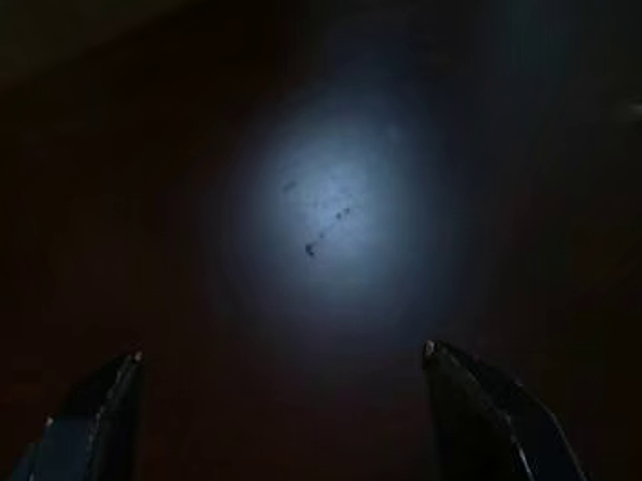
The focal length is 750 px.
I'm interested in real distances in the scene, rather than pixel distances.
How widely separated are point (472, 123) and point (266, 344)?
0.429ft

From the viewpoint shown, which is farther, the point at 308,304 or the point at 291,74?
the point at 291,74

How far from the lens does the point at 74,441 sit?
3.15 inches

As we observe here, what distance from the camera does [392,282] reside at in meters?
0.256

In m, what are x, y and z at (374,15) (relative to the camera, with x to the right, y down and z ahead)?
(0.026, -0.118, 0.399)

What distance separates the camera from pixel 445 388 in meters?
0.105

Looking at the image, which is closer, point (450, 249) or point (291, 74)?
point (450, 249)

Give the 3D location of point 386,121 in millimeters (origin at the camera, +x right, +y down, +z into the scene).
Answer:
(27, -51, 327)

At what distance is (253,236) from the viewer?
0.948ft

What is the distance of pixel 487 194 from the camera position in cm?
27.7

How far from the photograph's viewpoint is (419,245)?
0.266m

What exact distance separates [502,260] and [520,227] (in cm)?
1.7

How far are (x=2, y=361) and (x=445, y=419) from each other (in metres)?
0.209

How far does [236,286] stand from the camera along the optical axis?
0.271 metres

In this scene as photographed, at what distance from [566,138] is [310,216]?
0.100m

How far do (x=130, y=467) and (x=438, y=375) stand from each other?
4.5 centimetres

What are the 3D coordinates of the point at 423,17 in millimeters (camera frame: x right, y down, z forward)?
(50, -112, 386)

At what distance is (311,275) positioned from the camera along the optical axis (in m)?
0.267

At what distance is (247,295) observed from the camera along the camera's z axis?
26.7 centimetres

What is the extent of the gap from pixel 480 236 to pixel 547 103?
0.081m
